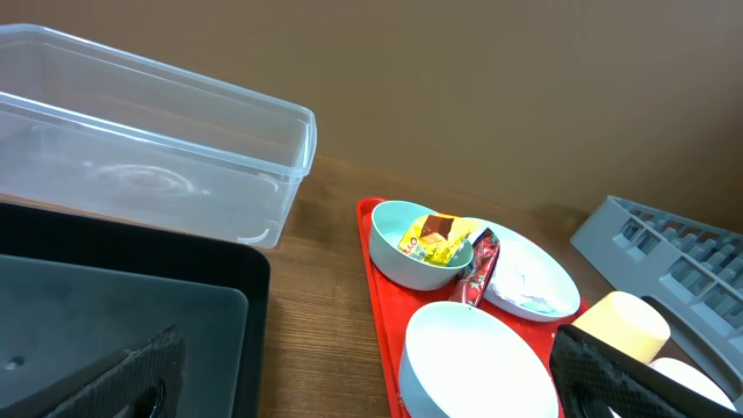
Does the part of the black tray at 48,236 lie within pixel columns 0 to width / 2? yes
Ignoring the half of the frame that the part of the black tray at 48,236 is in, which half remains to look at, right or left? right
